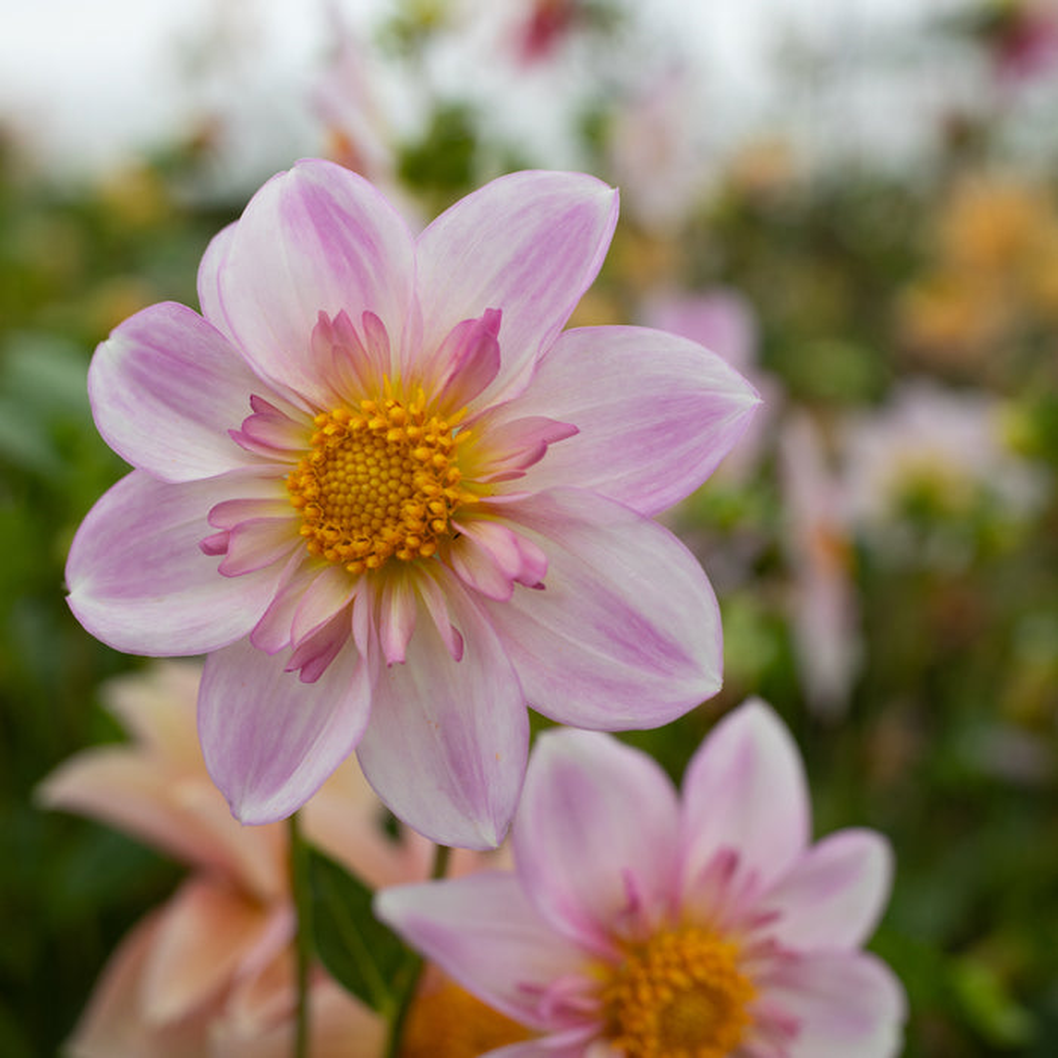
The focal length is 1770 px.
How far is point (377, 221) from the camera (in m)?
0.250
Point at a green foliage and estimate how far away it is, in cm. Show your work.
Location: (354, 936)
Endpoints: (310, 850), (392, 1011)
Size in pixels = sqrt((392 - 310)^2 + (1011 - 850)^2) = 181 px
Physical size ≈ 2.8 cm
Distance from the camera = focal length * physical size / size in pixels = 1770 * 2.8 / 181 = 27.4 cm
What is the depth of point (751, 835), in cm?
28.4
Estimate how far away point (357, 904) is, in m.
0.281
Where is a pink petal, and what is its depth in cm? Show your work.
Location: (451, 733)
Endpoints: (448, 842), (451, 576)
Size in pixels = sqrt((451 - 448)^2 + (842 - 576)^2) = 266 px
Physical size ≈ 3.7 cm
Distance from the camera = focal length * physical size / size in pixels = 1770 * 3.7 / 266 = 24.6 cm
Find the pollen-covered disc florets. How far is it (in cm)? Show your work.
Location: (378, 484)
Endpoints: (306, 544), (449, 422)
Size in pixels = sqrt((449 - 306)^2 + (544 - 422)^2) = 188 px
Physical size ≈ 2.8 cm
Distance from the camera = focal length * physical size / size in pixels = 1770 * 2.8 / 188 = 26.4 cm
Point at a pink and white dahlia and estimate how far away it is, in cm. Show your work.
Location: (405, 493)
Endpoints: (369, 185), (436, 838)
Size in pixels = sqrt((436 - 369)^2 + (838 - 185)^2) = 656 px
Physical size ≈ 9.3 cm
Distance from the camera = focal length * physical size / size in pixels = 1770 * 9.3 / 656 = 25.1 cm
